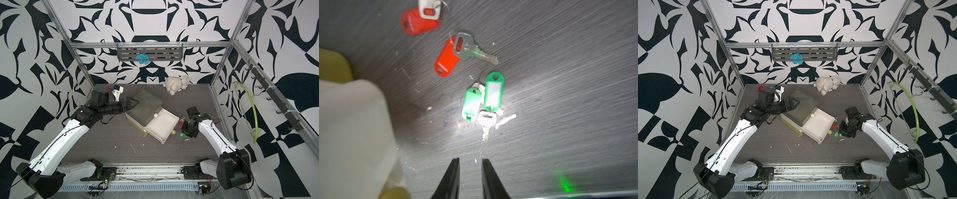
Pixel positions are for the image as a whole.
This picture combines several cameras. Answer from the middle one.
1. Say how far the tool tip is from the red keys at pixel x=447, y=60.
10.7 centimeters
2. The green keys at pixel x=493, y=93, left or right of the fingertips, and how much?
right by 2.3 centimeters
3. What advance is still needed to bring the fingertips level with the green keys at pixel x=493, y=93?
6.3 centimeters
